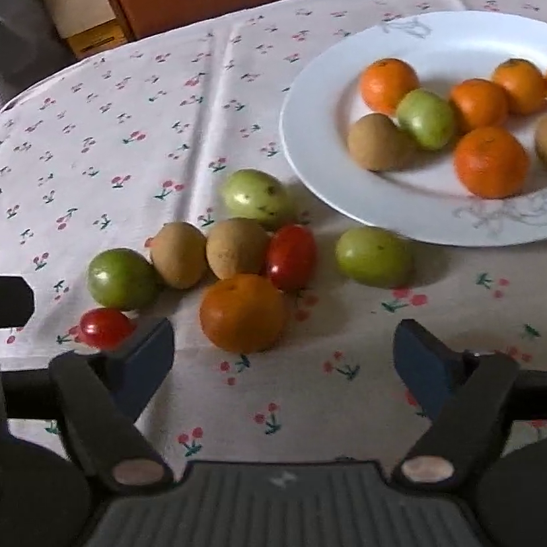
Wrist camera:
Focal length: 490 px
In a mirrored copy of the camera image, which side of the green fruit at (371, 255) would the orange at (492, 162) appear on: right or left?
left
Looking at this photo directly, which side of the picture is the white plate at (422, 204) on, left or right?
right
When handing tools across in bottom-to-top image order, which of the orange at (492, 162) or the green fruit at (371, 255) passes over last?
the orange
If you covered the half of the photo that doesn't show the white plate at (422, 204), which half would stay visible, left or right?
right
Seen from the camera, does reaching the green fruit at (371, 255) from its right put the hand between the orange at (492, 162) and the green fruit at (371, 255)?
yes
